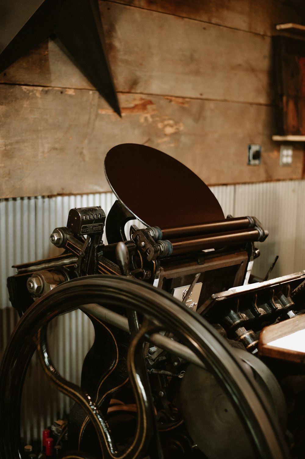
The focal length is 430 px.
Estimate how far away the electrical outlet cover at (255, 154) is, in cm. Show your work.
Edges: (254, 144), (254, 165)
Real size ~ 14.9 cm
Apparent size = 165 - 144 = 21 px
Depth = focal length * real size / apparent size = 430 * 14.9 / 21 = 305.1 cm
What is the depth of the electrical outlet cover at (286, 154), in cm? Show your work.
Edges: (286, 145), (285, 165)
Real size ~ 15.9 cm
Apparent size = sqrt((286 - 285)**2 + (165 - 145)**2) = 20 px
Depth = focal length * real size / apparent size = 430 * 15.9 / 20 = 341.9 cm
